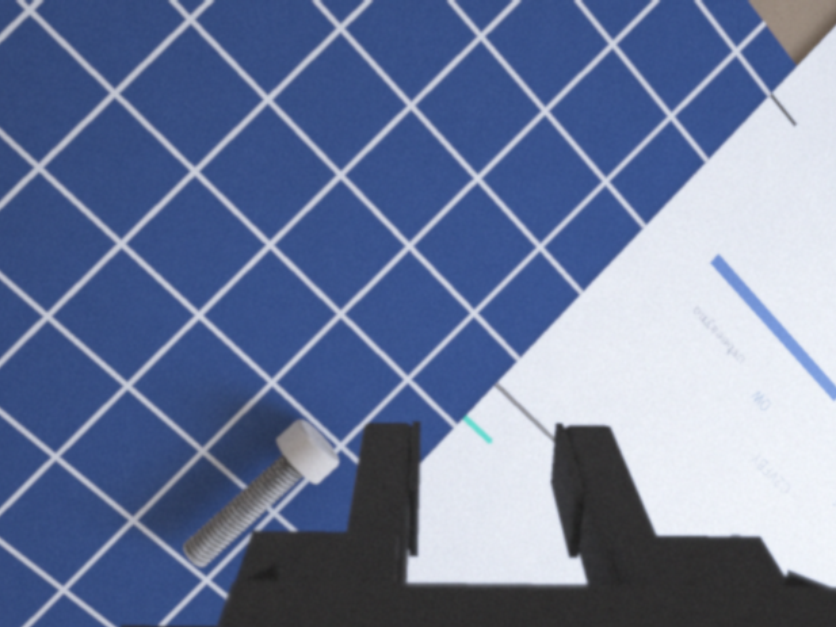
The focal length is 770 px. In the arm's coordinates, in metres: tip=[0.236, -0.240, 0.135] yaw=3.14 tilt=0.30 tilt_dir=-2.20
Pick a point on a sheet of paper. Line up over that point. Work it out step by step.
Sheet of paper: at (793, 346)
Spot straight below the gripper: (418, 366)
Error right in the picture ≈ 0.109 m
Error up in the picture ≈ 0.004 m
Picture right, in the arm's axes = (cos(yaw), sin(yaw)) = (cos(3.14), sin(3.14)) = (-1.000, 0.002)
Picture up, in the arm's axes = (-sin(yaw), cos(yaw)) = (-0.002, -1.000)
Move = error right × picture right + error up × picture up = 0.109 × (-1.000, 0.002) + 0.004 × (-0.002, -1.000) = (-0.109, -0.004) m
Goal = tip + move = (0.236, -0.240) + (-0.109, -0.004) = (0.127, -0.244) m
Distance to move = √((-0.109)² + (-0.004)²) = 0.109 m
Lined up already (within 0.02 m)? 0.109 ≥ 0.02, so no
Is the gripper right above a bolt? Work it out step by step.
Bolt: at (262, 492)
Spot straight below the gripper: (418, 366)
Error right in the picture ≈ -0.041 m
Error up in the picture ≈ -0.028 m
Picture right, in the arm's axes = (cos(yaw), sin(yaw)) = (cos(3.14), sin(3.14)) = (-1.000, 0.002)
Picture up, in the arm's axes = (-sin(yaw), cos(yaw)) = (-0.002, -1.000)
Move = error right × picture right + error up × picture up = -0.041 × (-1.000, 0.002) + (-0.028) × (-0.002, -1.000) = (0.041, 0.028) m
Goal = tip + move = (0.236, -0.240) + (0.041, 0.028) = (0.277, -0.212) m
Distance to move = √(0.041² + 0.028²) = 0.050 m
Lined up (within 0.02 m)? 0.050 ≥ 0.02, so no
